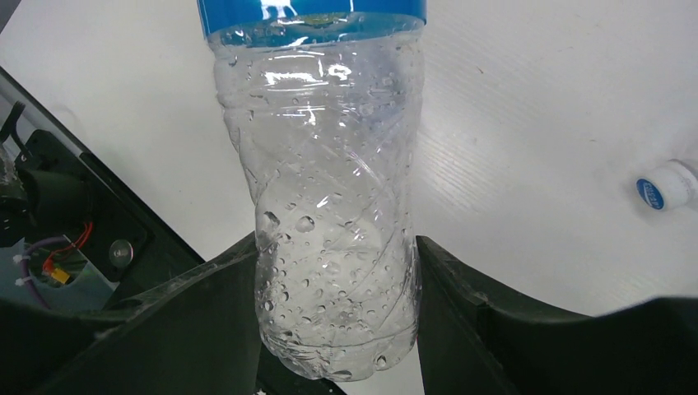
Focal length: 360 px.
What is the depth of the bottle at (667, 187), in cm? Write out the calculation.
Physical size ≈ 3.4 cm
Edge pixels: (667, 161), (667, 210)
Size in the image = 210 - 161 = 49 px
Depth = focal length · physical size / size in the image = 360 · 3.4 / 49 = 25.0 cm
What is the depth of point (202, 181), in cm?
36.5
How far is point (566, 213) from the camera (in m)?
0.289
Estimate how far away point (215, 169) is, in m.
0.363
